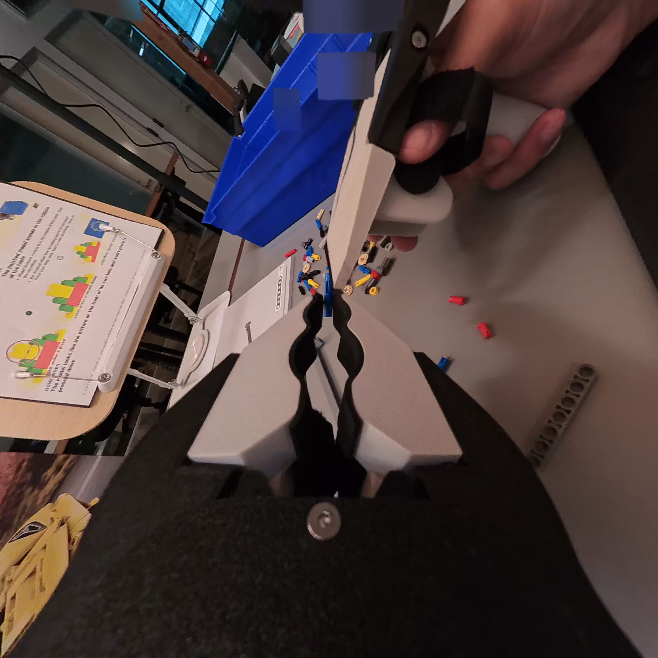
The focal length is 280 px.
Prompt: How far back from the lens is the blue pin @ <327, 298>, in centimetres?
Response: About 14.3 centimetres from the camera.

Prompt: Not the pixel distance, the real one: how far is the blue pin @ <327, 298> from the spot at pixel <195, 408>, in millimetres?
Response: I'd say 85 millimetres.

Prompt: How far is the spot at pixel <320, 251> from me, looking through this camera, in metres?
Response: Maybe 0.347 metres.

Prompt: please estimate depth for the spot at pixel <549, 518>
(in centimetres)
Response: 5.4 centimetres or so.

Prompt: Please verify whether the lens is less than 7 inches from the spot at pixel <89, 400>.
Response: No.

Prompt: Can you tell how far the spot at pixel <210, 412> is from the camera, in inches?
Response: I'd estimate 2.9 inches.

